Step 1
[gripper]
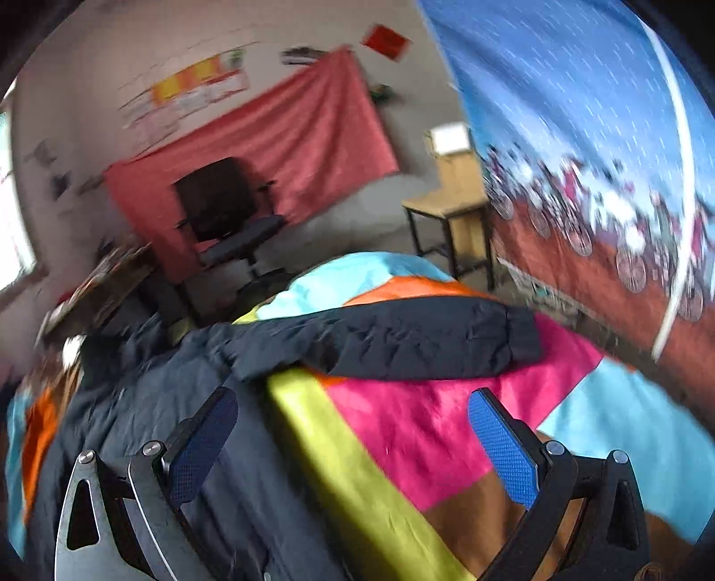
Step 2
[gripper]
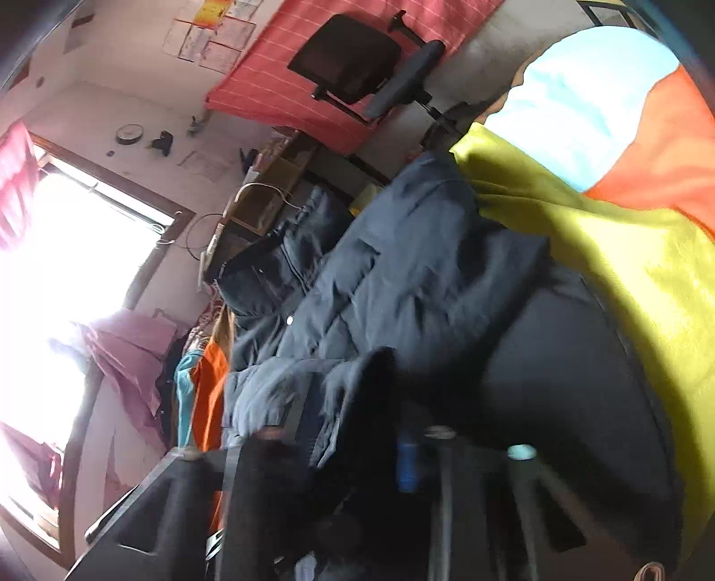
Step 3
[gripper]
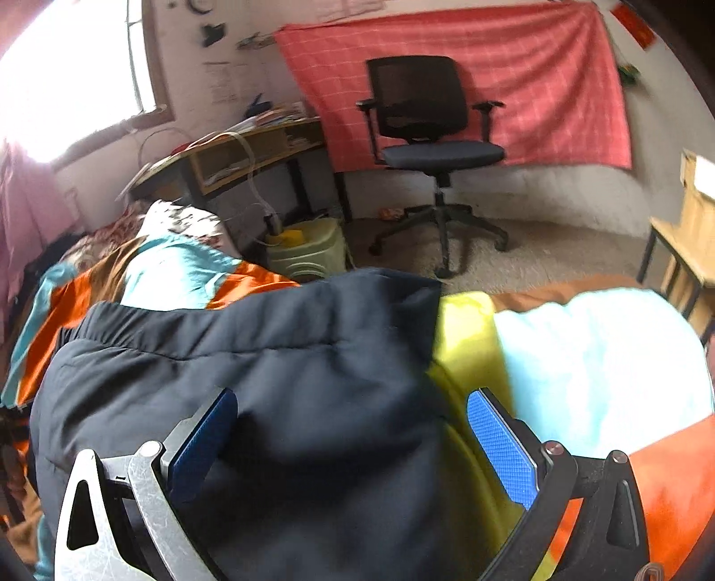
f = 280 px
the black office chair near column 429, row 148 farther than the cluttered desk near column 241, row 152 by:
0.2 m.
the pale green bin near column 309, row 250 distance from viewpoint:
0.8 m.
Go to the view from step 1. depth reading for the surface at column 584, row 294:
0.6 m.
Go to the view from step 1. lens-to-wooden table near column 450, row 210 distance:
0.9 m.
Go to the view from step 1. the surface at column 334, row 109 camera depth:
1.5 m.
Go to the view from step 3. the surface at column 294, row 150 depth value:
1.1 m.
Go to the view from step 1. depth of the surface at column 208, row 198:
1.4 m.
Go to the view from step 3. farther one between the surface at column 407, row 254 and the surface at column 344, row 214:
The surface at column 344, row 214.
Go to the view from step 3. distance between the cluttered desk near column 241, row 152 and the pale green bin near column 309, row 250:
0.4 m.
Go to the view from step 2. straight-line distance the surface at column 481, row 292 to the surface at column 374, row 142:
1.7 m.
